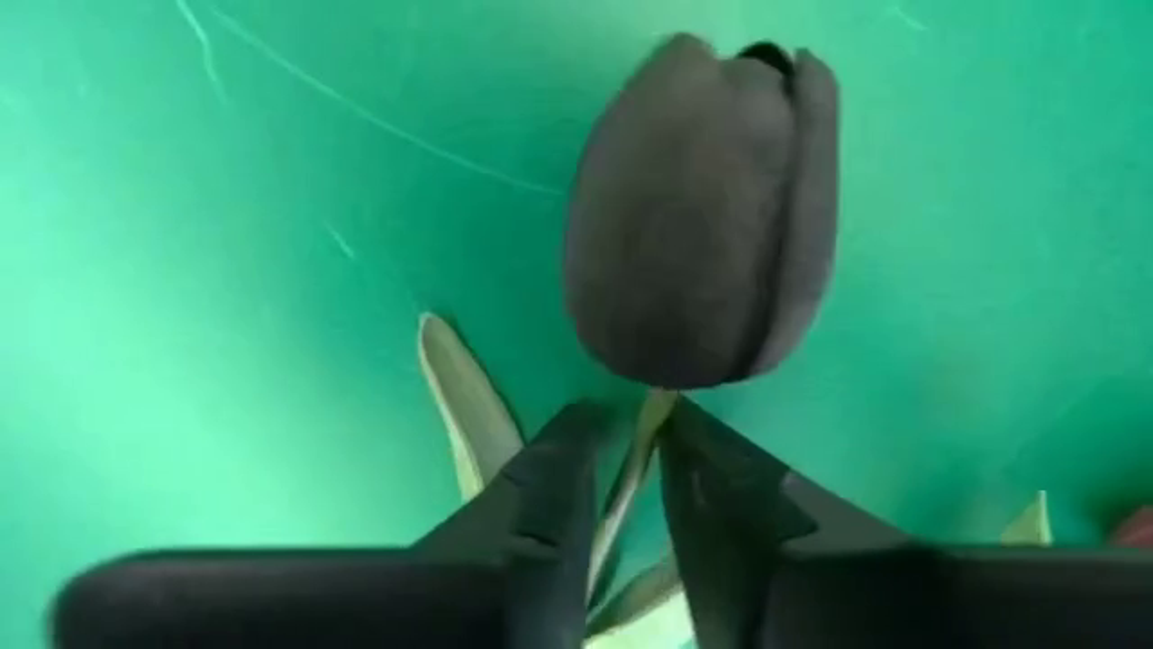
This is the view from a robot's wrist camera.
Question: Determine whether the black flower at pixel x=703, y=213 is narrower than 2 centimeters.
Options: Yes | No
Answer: No

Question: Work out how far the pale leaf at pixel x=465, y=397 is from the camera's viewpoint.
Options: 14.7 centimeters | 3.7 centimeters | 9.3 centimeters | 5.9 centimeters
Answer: 9.3 centimeters

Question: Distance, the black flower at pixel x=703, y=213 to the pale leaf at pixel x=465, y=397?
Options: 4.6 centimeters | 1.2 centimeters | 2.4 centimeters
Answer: 4.6 centimeters

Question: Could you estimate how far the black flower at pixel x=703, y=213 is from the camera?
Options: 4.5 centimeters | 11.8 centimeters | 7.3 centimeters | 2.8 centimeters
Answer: 7.3 centimeters

